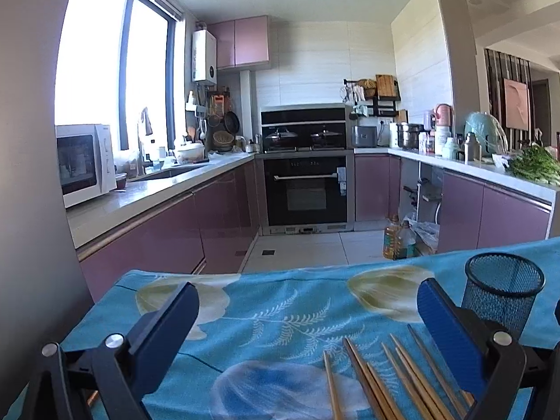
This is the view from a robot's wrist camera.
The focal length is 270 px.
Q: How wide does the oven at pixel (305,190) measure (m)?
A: About 0.88 m.
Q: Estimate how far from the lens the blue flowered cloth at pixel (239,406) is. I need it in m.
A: About 0.19 m.
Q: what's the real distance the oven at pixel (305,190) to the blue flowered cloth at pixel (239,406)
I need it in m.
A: About 2.35 m.
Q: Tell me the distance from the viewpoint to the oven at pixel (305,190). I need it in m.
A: About 2.52 m.
